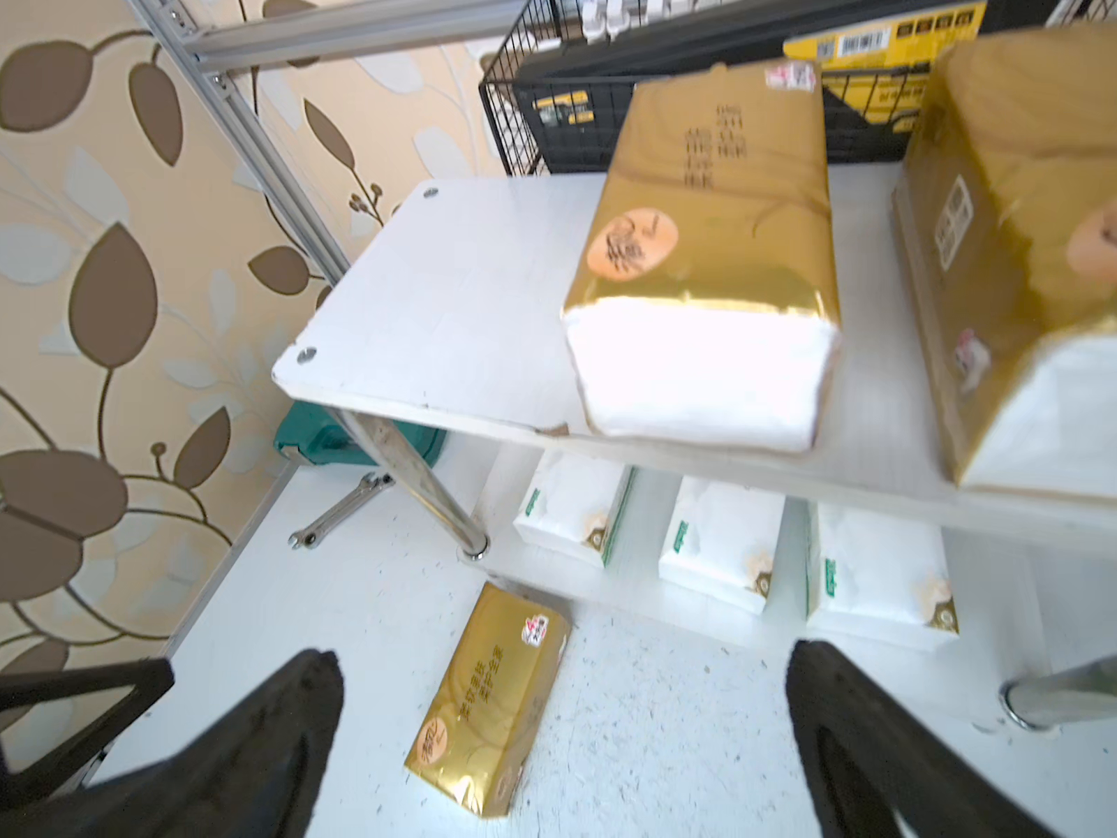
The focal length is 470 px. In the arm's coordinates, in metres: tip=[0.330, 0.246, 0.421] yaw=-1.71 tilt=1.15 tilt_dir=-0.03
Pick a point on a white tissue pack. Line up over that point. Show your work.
White tissue pack: at (718, 554)
Where the gripper would land: (668, 784)
Error right in the picture ≈ 0.066 m
Error up in the picture ≈ 0.136 m
Picture right, in the arm's axes = (cos(yaw), sin(yaw)) = (cos(-1.71), sin(-1.71)) = (-0.139, -0.990)
Picture up, in the arm's axes = (-sin(yaw), cos(yaw)) = (0.990, -0.139)
Move = error right × picture right + error up × picture up = 0.066 × (-0.139, -0.990) + 0.136 × (0.990, -0.139) = (0.125, -0.084) m
New position = tip + move = (0.330, 0.246) + (0.125, -0.084) = (0.455, 0.162) m
Length of the move = √(0.125² + (-0.084)²) = 0.151 m
Lined up before moving (within 0.02 m)? 0.151 ≥ 0.02, so no
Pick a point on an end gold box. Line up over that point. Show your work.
End gold box: at (476, 734)
Where the gripper would land: (668, 784)
Error right in the picture ≈ -0.151 m
Error up in the picture ≈ 0.027 m
Picture right, in the arm's axes = (cos(yaw), sin(yaw)) = (cos(-1.71), sin(-1.71)) = (-0.139, -0.990)
Picture up, in the arm's axes = (-sin(yaw), cos(yaw)) = (0.990, -0.139)
Move = error right × picture right + error up × picture up = -0.151 × (-0.139, -0.990) + 0.027 × (0.990, -0.139) = (0.048, 0.146) m
New position = tip + move = (0.330, 0.246) + (0.048, 0.146) = (0.378, 0.392) m
Length of the move = √(0.048² + 0.146²) = 0.154 m
Lined up before moving (within 0.02 m)? 0.154 ≥ 0.02, so no
